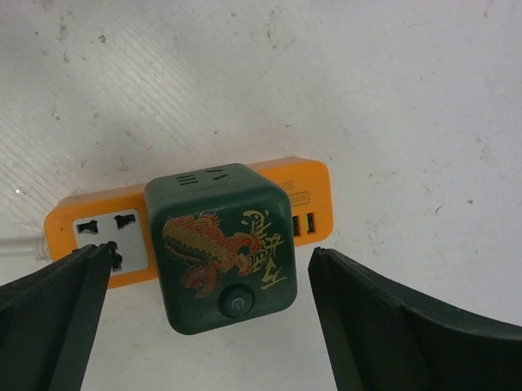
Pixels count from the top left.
What left-right shift would put the TCP in line with the orange socket strip seen at (300, 175), in cm? right: 5.1
To get my fingers lined up with the dark green cube plug seen at (219, 209), which way and how far do I move sideways, in cm? right: 0.4
Going 3 cm along the direction the fingers point: short of the orange socket strip seen at (300, 175) still? True or false? True.
what's the forward distance to the dark green cube plug seen at (219, 209) from the fingertips along the gripper's pointing direction
(in cm) 0.6
